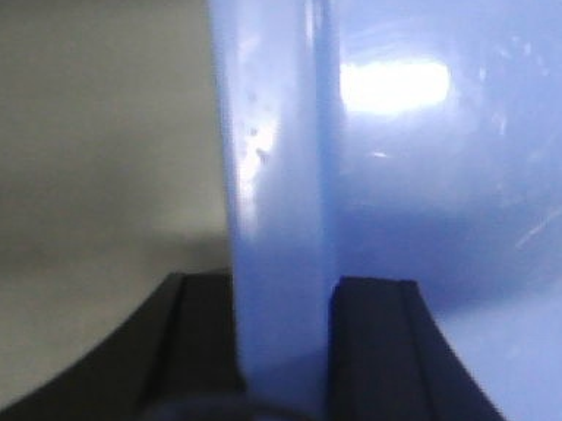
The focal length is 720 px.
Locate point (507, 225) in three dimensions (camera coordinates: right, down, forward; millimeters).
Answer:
(45, 3, 145)

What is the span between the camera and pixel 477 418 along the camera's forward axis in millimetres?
82

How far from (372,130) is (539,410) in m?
0.07

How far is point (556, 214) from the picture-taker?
0.14 m

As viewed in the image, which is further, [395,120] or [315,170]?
[395,120]

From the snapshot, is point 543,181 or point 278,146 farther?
point 543,181

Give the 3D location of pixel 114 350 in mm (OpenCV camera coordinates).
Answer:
(-20, 17, 90)

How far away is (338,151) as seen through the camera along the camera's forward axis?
135mm

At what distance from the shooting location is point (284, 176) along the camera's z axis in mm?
96

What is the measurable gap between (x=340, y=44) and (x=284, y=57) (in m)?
0.04

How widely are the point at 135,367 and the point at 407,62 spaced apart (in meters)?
0.08

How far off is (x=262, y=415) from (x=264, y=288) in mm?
17

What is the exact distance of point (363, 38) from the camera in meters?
0.13

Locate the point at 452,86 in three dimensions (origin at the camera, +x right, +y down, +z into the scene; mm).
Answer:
(32, -23, 136)

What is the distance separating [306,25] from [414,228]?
62 mm

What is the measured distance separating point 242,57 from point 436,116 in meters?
0.06

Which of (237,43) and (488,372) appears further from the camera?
(488,372)

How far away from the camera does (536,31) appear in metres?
0.13

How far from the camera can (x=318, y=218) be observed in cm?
9.9

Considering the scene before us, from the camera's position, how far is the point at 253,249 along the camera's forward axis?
0.10m

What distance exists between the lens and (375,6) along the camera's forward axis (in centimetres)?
13.0
